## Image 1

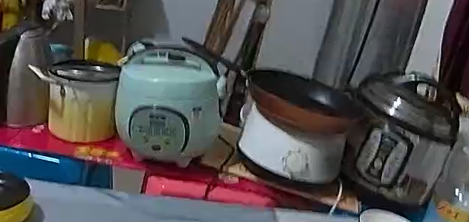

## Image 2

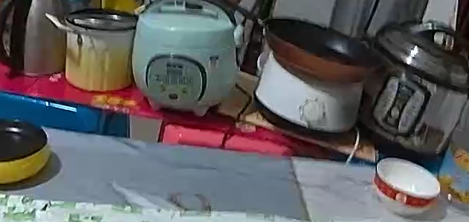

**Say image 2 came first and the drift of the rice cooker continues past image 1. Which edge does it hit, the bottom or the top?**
the bottom

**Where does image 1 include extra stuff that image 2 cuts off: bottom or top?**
top

